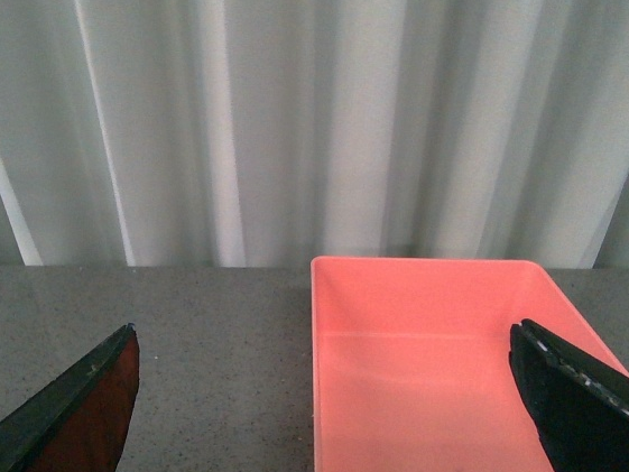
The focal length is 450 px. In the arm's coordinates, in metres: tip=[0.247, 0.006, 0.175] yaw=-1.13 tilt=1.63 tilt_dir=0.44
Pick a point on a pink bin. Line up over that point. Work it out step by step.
Pink bin: at (421, 414)
Where the gripper would land: below the picture
Offset right in the picture ≈ 0.124 m
Offset up in the picture ≈ 0.225 m
Picture right, in the arm's axes = (cos(yaw), sin(yaw)) = (cos(-1.13), sin(-1.13)) = (0.427, -0.904)
Picture up, in the arm's axes = (-sin(yaw), cos(yaw)) = (0.904, 0.427)
Move = offset right * picture right + offset up * picture up = 0.124 * (0.427, -0.904) + 0.225 * (0.904, 0.427) = (0.256, -0.016) m
Target = tip + move = (0.247, 0.006) + (0.256, -0.016) = (0.503, -0.010) m
Distance to move = sqrt(0.256^2 + (-0.016)^2) = 0.256 m
Lined up before the move (within 0.02 m)? 0.256 >= 0.02, so no
